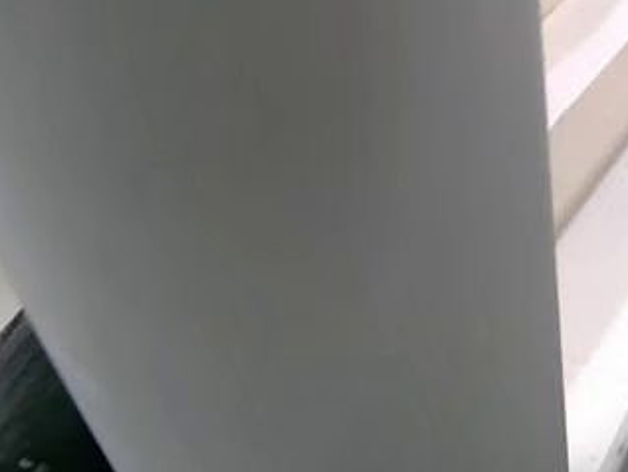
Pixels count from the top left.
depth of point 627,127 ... 226 millimetres
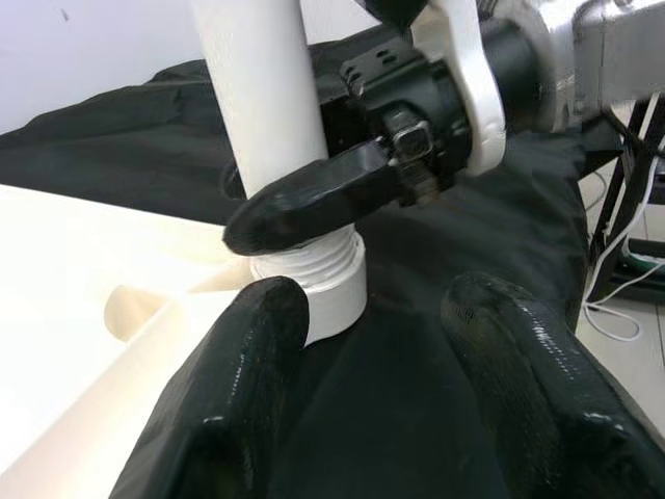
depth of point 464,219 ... 292 millimetres
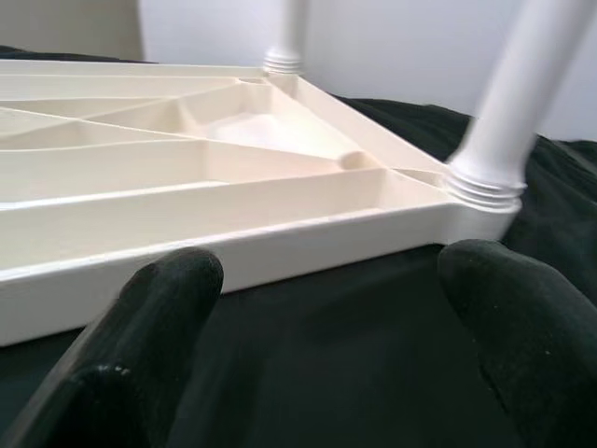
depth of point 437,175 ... 250 millimetres
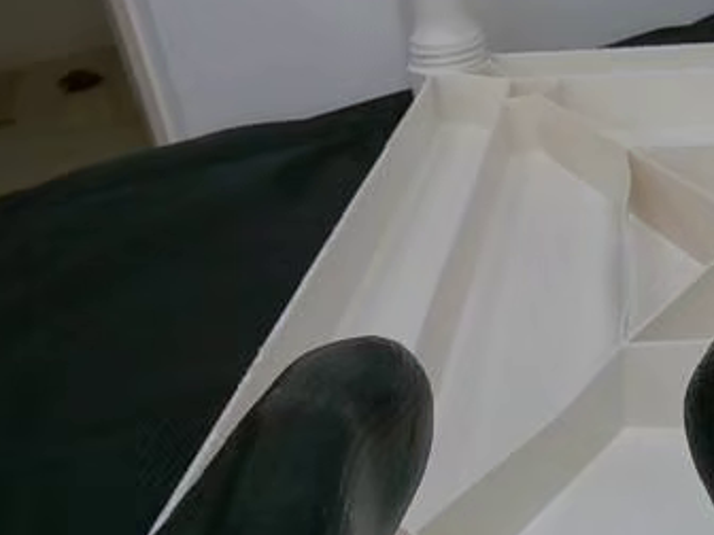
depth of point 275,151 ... 605 millimetres
